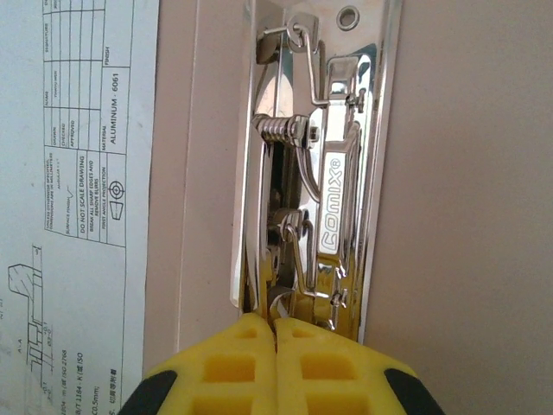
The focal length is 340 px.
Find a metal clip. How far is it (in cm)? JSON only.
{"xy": [315, 97], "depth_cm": 8.1}
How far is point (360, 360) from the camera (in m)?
0.067
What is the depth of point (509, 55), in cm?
6.8
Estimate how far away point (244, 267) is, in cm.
8.4
